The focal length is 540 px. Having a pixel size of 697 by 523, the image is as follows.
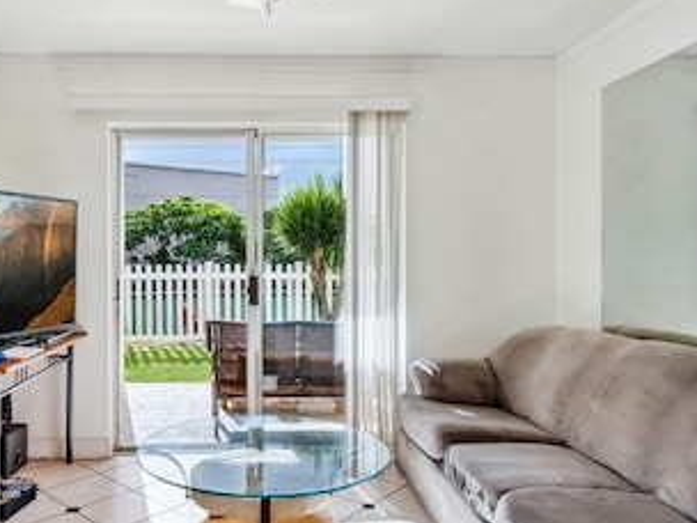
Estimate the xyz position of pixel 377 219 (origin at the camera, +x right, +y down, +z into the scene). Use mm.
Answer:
(123, -257, 3351)

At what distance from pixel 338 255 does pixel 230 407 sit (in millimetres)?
1172

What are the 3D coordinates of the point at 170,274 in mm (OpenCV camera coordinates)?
(-1178, 81, 3339)

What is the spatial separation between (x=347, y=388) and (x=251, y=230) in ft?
3.73

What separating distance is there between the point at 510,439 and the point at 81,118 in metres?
2.81

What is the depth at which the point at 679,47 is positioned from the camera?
2563 millimetres

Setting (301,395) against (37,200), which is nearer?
(37,200)

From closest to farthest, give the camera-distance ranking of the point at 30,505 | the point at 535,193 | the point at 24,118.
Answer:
the point at 30,505, the point at 24,118, the point at 535,193

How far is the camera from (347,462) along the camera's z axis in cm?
218

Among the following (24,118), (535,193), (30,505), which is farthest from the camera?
(535,193)

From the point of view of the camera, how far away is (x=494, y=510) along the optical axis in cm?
190

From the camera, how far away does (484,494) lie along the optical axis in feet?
6.47

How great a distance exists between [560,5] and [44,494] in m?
3.44

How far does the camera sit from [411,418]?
2.67m

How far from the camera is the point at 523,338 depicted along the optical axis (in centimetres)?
305

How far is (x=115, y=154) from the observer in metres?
3.16

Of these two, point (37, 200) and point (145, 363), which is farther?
point (145, 363)

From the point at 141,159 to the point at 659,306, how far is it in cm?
289

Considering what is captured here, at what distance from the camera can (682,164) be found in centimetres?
267

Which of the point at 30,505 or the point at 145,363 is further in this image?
the point at 145,363

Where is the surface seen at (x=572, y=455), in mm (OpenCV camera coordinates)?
(824, 752, 2291)

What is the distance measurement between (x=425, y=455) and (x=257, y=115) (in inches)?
82.4

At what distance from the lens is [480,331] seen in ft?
11.3
